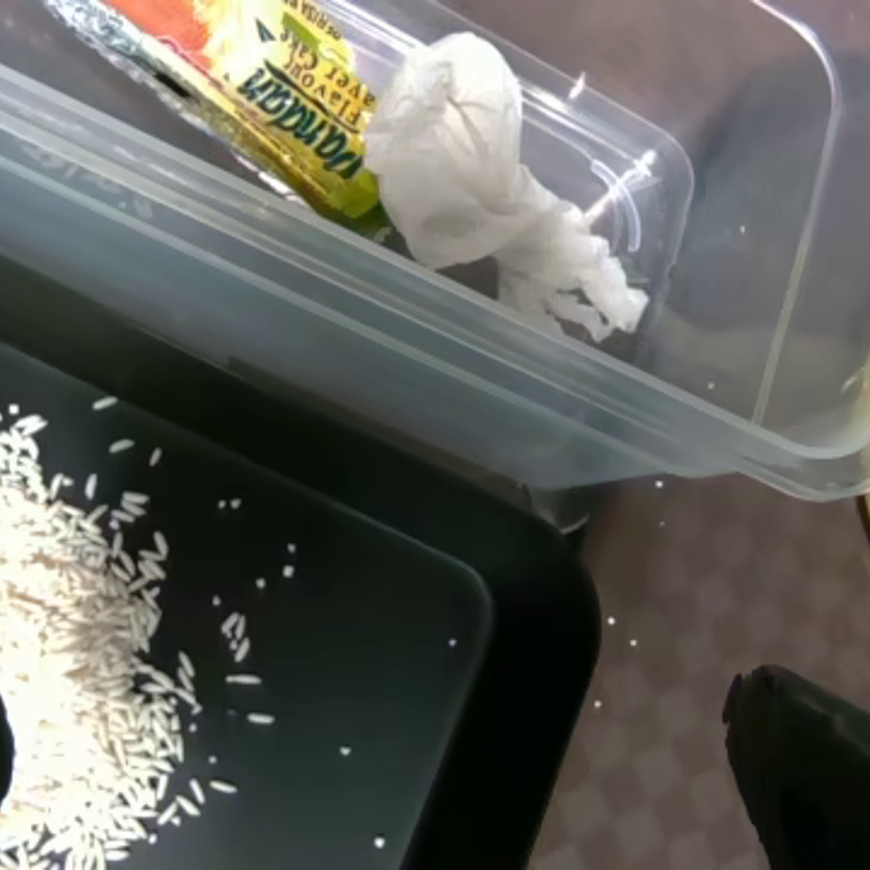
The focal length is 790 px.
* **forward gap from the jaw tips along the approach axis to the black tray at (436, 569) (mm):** 107
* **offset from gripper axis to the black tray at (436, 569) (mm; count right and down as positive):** 21, 55
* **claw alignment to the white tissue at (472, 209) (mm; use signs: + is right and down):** 26, -39
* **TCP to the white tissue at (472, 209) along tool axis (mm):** 120
